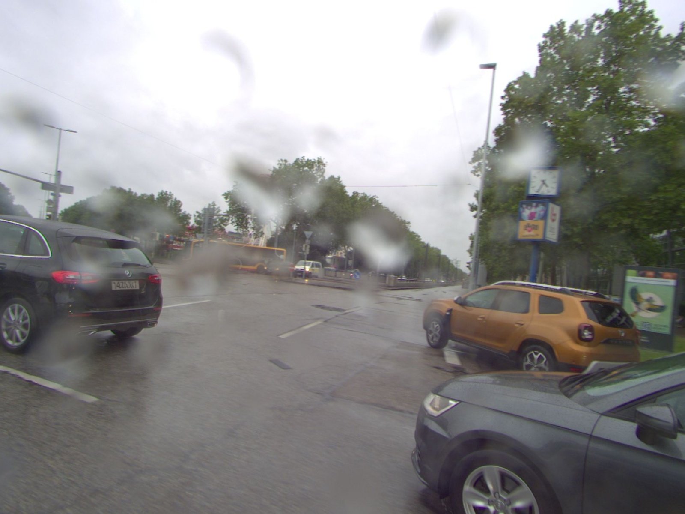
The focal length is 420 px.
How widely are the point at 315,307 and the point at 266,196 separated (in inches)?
1842

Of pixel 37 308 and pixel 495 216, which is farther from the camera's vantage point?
pixel 495 216

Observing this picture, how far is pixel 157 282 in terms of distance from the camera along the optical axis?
529cm

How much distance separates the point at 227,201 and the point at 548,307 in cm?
5993

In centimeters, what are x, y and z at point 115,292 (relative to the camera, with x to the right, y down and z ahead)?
(-276, 42, 505)

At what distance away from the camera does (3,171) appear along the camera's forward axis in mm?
28504

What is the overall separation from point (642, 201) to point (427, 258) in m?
47.3

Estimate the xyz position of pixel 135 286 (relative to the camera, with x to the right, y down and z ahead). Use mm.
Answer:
(-2611, 354, 5247)

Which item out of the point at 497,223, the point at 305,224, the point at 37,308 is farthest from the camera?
the point at 305,224

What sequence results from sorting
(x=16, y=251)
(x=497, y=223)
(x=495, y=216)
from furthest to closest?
1. (x=495, y=216)
2. (x=497, y=223)
3. (x=16, y=251)

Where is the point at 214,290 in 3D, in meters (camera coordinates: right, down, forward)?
(-4.33, 1.10, 14.10)

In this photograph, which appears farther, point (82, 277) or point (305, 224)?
point (305, 224)

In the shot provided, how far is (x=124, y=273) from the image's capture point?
5127 mm

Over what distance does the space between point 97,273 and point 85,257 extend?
22cm

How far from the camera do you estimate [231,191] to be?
192 ft

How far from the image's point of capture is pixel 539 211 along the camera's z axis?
563 inches

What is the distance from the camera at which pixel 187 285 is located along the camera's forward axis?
14822 mm

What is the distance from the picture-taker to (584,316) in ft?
21.8

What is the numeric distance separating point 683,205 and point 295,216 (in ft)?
195

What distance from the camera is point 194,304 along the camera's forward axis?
10449 millimetres

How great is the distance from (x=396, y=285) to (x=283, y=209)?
24631 mm

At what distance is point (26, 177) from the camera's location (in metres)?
30.0
